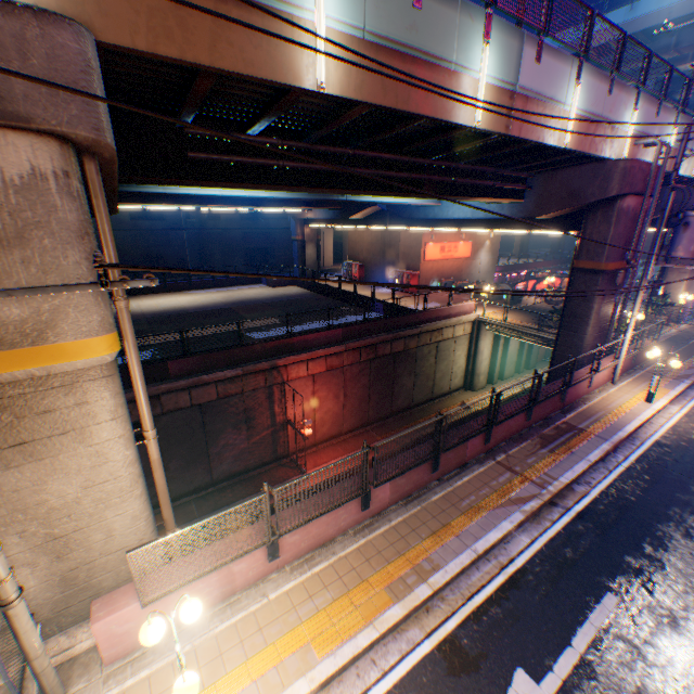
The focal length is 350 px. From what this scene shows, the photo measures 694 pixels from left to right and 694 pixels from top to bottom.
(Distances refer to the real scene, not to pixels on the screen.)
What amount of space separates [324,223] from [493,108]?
2731 cm

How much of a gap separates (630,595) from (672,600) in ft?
2.57

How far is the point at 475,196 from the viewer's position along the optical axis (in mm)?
15578

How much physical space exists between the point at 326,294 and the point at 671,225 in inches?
1035

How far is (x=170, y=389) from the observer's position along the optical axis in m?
15.1

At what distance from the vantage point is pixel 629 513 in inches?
352

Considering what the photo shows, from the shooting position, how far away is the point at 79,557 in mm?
6367

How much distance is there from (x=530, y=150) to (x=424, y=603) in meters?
15.3

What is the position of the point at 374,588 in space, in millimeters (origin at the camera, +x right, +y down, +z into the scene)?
(549, 4788, 6887)

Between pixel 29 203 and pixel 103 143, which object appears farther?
pixel 103 143

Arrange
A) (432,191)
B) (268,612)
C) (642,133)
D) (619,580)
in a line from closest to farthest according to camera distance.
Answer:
(268,612), (619,580), (432,191), (642,133)

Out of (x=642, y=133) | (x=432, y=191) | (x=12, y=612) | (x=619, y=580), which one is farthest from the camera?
(x=642, y=133)

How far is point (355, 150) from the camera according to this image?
11.3m

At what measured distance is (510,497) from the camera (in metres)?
9.18

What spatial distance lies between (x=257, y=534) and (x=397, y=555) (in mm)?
3179

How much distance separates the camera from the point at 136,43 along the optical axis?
5.35m

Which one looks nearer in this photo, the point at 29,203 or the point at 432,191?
the point at 29,203

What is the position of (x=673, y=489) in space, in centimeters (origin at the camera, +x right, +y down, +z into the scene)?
(919, 401, 976)

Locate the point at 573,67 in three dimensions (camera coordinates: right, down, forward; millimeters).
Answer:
(7432, -9178, 11406)

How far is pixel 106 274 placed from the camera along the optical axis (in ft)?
12.8

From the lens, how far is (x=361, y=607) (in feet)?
21.4

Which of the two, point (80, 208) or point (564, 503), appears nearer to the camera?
point (80, 208)

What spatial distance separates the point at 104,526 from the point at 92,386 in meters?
2.81
